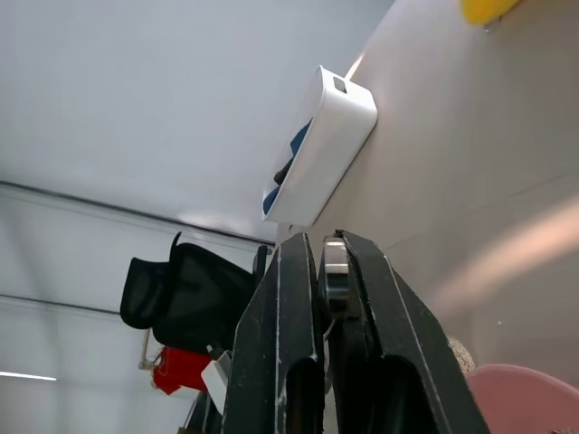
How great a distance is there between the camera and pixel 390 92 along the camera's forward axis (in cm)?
47.8

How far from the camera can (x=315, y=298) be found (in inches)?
2.70

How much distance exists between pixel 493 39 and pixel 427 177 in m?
0.129

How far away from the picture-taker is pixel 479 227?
0.874 ft

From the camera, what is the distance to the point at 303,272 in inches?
2.87

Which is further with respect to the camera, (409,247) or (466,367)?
(409,247)

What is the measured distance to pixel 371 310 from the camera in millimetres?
63

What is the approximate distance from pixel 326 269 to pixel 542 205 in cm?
21.9

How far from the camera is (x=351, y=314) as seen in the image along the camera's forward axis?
6.5 cm

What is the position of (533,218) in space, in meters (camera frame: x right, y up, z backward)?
(0.157, -0.001, -0.226)

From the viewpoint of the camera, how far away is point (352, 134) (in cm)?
48.7

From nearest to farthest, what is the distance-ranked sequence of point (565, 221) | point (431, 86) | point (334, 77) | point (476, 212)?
point (565, 221) → point (476, 212) → point (431, 86) → point (334, 77)

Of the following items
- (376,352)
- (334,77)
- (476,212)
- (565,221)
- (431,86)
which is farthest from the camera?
(334,77)

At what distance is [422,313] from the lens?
65 millimetres

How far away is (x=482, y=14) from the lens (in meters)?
0.296

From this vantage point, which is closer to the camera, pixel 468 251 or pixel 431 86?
pixel 468 251

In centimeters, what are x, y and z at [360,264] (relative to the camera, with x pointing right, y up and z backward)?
(1.5, -1.0, -7.5)

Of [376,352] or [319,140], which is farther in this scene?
[319,140]

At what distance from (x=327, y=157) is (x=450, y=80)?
0.198 m

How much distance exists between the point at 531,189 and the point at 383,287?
0.716 ft

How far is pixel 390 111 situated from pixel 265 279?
440 mm

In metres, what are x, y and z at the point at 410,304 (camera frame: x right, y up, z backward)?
(0.023, -0.016, -0.066)
